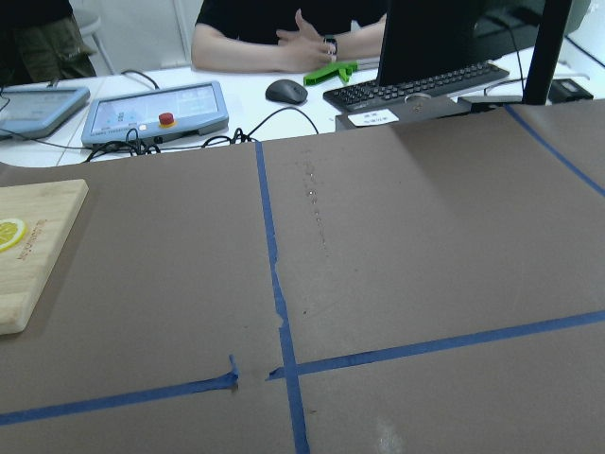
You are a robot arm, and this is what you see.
Question: From the camera, how far is the point at (528,120)? Reply in plain English.
Answer: The point at (528,120) appears at a camera distance of 669 mm.

Question: need distance the point at (561,229) to the point at (528,120)
Reply in plain English.
Answer: The distance separating the point at (561,229) and the point at (528,120) is roughly 264 mm.

Question: Is the point at (7,437) at less than 590 mm from the camera?
Answer: Yes

